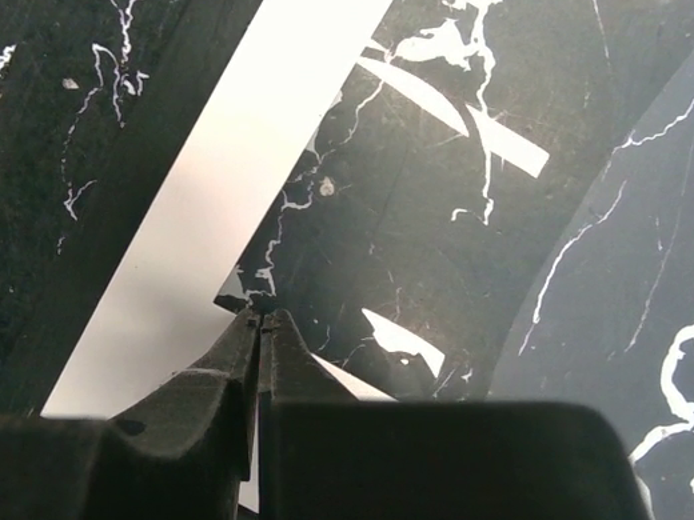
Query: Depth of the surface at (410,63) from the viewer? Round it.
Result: Approx. 15 centimeters.
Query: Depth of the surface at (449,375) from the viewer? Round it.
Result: Approx. 17 centimeters.
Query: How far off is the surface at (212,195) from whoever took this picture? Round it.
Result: Approx. 15 centimeters.
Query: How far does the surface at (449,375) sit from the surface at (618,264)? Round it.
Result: Approx. 5 centimeters.
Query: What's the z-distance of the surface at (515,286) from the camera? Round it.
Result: Approx. 16 centimeters.
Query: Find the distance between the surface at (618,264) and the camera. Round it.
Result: Approx. 16 centimeters.
